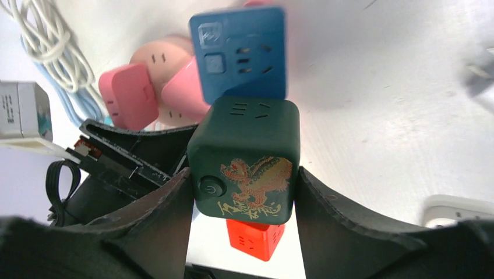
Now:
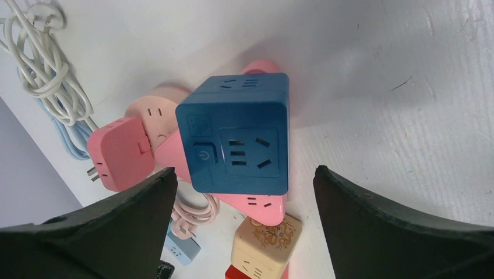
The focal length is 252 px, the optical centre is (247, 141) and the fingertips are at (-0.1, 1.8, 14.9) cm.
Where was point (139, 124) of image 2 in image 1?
[144, 71]
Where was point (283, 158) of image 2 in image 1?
[282, 64]
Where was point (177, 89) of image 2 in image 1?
[179, 38]
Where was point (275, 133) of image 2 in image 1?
[277, 38]
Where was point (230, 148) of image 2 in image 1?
[237, 56]
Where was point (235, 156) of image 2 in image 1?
[241, 64]
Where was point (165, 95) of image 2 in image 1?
[168, 41]
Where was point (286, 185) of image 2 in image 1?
[285, 92]
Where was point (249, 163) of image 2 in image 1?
[254, 69]
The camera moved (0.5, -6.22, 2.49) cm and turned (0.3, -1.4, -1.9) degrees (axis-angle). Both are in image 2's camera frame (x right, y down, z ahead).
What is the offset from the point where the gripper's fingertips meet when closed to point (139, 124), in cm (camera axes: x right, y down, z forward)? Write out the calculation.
Same point in image 1: (144, 71)
Lens distortion: small
Without the rotation = (144, 71) rotated by (-0.3, 1.4, 1.9) degrees = (154, 70)
Disparity in y = 70 - 124 = -54 px
Pixels from centre = 70 - 141 = -71 px
Depth = (focal length · move down - pixels from centre · move ahead) / disparity = (252 · (-6.22) - (-71) · 2.49) / (-54) = (-1567.44 - (-176.79)) / (-54) = -1390.65 / (-54) = 25.8 cm
Right of the camera = (x - centre x) · depth / focal length = (139 - 247) · 25.8 / 252 = -11.1 cm
Down from the camera = (y - centre y) · depth / focal length = (124 - 141) · 25.8 / 252 = -1.7 cm
Offset = (right, down, depth) - fingertips = (-11.1, -1.7, 25.8) - (-0.1, 1.8, 14.9) = (-11.0, -3.5, 10.9) cm
Is that point where the fingertips would close? no
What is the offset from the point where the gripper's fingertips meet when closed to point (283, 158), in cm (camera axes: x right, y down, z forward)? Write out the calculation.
Same point in image 1: (282, 64)
Lens distortion: small
Without the rotation = (282, 64) rotated by (-0.3, 1.4, 1.9) degrees = (291, 66)
Disparity in y = 66 - 158 = -92 px
Pixels from centre = 66 - 141 = -75 px
Depth = (focal length · move down - pixels from centre · move ahead) / disparity = (252 · (-6.22) - (-75) · 2.49) / (-92) = (-1567.44 - (-186.75)) / (-92) = -1380.69 / (-92) = 15.0 cm
Right of the camera = (x - centre x) · depth / focal length = (283 - 247) · 15.0 / 252 = 2.1 cm
Down from the camera = (y - centre y) · depth / focal length = (158 - 141) · 15.0 / 252 = 1.0 cm
Offset = (right, down, depth) - fingertips = (2.1, 1.0, 15.0) - (-0.1, 1.8, 14.9) = (2.2, -0.8, 0.1) cm
Is that point where the fingertips would close? maybe
